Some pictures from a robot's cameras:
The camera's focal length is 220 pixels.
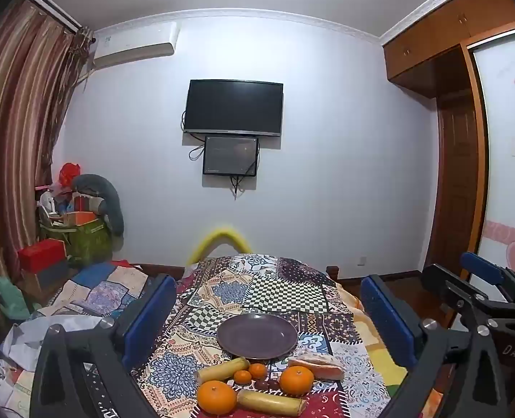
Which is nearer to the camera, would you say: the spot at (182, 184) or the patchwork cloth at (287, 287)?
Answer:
The patchwork cloth at (287, 287)
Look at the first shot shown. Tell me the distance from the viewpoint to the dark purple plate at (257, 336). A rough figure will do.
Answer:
About 0.5 m
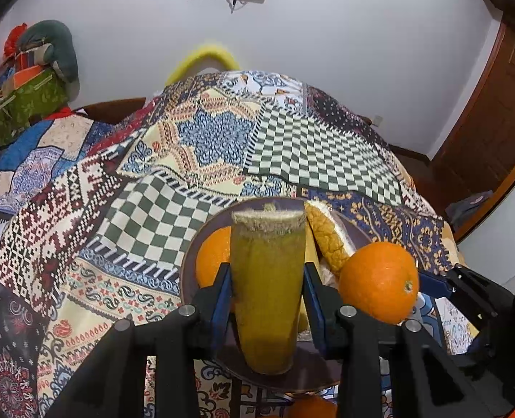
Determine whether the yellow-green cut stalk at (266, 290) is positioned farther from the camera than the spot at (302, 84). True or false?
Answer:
False
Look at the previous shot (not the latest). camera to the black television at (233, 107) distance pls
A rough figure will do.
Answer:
About 1.5 m
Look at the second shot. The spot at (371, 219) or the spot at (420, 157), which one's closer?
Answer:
The spot at (371, 219)
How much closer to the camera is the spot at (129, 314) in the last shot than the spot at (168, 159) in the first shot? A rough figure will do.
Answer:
1.5 m
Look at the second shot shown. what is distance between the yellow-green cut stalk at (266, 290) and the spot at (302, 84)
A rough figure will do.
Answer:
About 0.5 m
